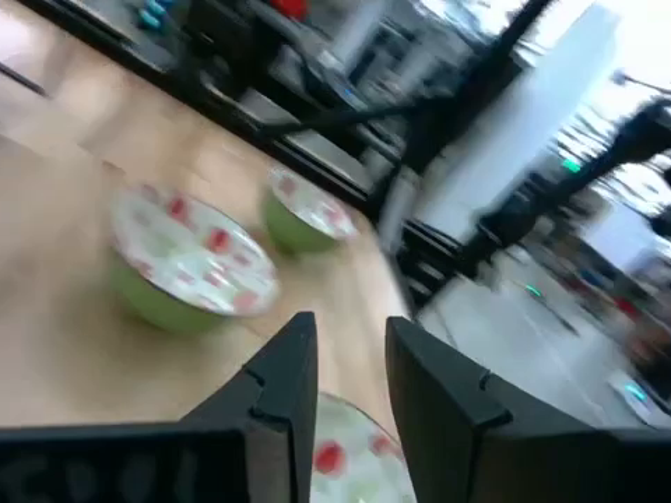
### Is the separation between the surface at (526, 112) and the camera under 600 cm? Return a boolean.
True

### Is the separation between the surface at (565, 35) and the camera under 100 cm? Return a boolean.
False

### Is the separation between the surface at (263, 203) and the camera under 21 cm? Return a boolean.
False

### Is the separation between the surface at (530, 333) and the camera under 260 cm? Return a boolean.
False

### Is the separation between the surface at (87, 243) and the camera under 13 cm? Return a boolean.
False

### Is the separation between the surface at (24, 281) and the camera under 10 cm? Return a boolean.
False

